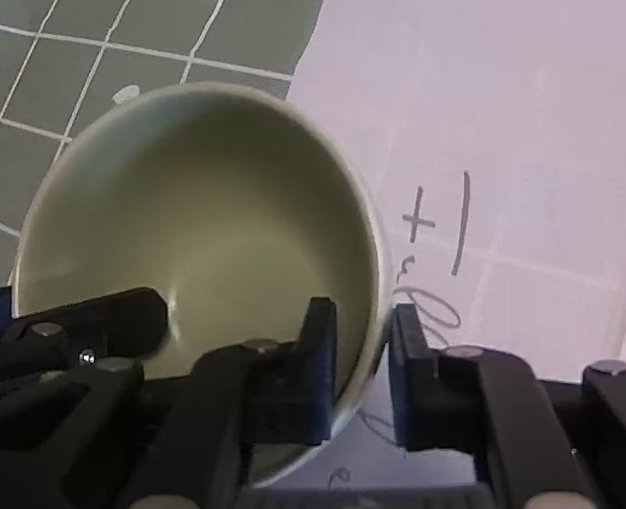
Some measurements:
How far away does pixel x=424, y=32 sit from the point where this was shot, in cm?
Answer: 24.9 cm
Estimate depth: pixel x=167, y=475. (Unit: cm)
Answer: 6.9 cm
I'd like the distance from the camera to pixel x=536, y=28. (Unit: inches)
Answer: 9.3 in
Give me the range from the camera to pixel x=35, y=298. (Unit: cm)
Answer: 15.5 cm
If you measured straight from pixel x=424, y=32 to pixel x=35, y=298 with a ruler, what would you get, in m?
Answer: 0.174 m
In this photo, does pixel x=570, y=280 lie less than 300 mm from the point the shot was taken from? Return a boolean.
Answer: true
